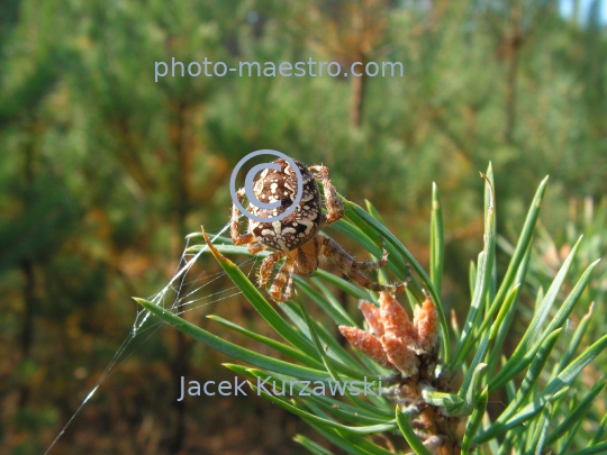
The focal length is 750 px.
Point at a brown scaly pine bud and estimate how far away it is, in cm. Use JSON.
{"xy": [396, 334], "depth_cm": 10.6}
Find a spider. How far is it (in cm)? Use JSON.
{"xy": [298, 230], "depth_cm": 10.8}
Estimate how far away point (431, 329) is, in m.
0.11
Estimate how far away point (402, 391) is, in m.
0.11
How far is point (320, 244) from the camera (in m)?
0.12
